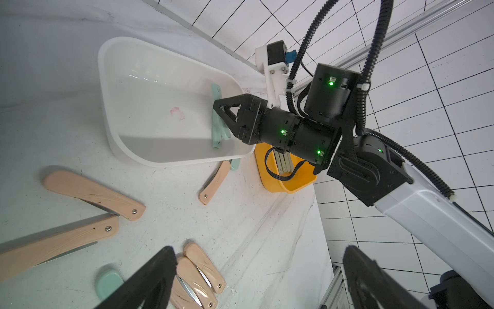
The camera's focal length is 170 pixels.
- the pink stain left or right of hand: left
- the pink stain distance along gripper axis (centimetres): 25
